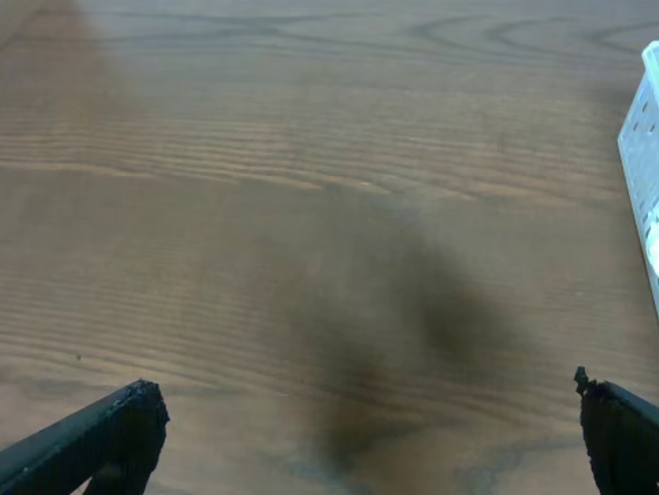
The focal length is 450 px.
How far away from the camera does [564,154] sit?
0.386 m

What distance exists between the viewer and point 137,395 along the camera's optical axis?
0.090 metres

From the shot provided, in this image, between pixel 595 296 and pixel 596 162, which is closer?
pixel 595 296

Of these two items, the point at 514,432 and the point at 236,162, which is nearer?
the point at 514,432

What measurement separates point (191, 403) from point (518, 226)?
27.9 cm

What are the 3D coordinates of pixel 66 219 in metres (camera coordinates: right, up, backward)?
(-0.233, 0.025, -0.417)

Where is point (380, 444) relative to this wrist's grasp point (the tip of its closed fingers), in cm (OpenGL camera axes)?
(2.5, -9.0, -18.2)

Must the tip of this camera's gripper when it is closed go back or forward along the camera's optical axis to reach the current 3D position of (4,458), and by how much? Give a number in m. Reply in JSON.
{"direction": "back", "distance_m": 0.029}

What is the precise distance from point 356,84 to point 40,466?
46.3 centimetres

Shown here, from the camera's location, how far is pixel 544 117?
0.415 meters

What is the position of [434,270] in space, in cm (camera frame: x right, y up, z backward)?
(8.2, -1.8, -33.9)

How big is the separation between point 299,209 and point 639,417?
33.3cm

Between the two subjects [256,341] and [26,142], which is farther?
[26,142]

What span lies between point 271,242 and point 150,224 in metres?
0.112

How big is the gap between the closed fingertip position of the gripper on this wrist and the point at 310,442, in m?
0.210

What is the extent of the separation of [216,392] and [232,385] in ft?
0.038

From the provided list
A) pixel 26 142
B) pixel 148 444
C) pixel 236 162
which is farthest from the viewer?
pixel 26 142

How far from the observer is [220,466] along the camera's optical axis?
28.4 cm

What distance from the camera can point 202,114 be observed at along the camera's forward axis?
1.566 feet

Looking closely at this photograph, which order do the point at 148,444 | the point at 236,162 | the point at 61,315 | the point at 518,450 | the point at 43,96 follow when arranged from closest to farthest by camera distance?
1. the point at 148,444
2. the point at 518,450
3. the point at 61,315
4. the point at 236,162
5. the point at 43,96

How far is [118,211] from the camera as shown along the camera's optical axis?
41.5 centimetres

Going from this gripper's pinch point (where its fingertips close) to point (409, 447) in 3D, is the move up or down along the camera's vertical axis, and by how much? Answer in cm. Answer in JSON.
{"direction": "down", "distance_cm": 9.1}

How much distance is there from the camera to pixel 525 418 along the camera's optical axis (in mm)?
272

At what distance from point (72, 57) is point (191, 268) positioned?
376 mm

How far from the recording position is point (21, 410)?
0.323 metres

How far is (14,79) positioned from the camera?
0.554m

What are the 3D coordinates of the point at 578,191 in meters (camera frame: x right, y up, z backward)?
(0.213, 0.047, -0.362)
